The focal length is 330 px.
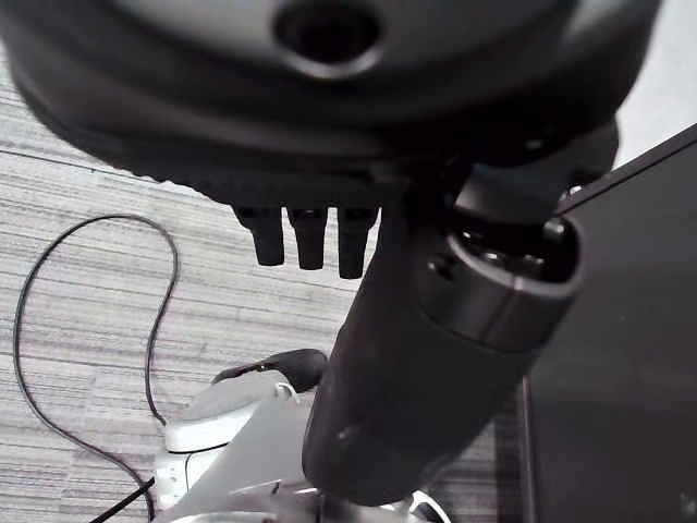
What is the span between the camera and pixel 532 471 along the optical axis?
0.43m

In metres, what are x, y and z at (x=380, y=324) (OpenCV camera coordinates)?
(0.007, 0.011, 0.071)

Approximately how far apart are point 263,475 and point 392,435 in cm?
7.7

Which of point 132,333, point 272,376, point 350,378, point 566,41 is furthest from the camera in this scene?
point 132,333

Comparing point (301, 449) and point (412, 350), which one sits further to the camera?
point (301, 449)

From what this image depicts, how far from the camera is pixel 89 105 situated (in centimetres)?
4.8

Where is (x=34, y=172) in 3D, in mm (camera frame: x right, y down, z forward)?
(-485, -151, 508)

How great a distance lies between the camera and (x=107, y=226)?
1.701 ft

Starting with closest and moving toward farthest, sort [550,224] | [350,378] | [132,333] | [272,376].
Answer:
[550,224], [350,378], [272,376], [132,333]

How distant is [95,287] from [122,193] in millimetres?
160

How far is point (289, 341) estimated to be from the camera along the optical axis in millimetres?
553

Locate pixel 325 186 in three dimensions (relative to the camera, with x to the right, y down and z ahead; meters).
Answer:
(-0.005, -0.016, 0.061)

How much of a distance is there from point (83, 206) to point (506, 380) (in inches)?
25.38

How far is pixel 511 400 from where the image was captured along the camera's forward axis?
2.175ft

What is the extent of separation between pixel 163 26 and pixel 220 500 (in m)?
0.13

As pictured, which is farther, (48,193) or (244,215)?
(48,193)

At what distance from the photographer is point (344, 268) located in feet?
0.47

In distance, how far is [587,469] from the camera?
35.1 centimetres

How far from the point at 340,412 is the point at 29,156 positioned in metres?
0.69

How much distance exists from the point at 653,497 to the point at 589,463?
6.4 cm

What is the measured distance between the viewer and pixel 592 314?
1.203 ft

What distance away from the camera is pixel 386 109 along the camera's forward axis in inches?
1.78

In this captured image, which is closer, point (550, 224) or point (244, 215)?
point (550, 224)
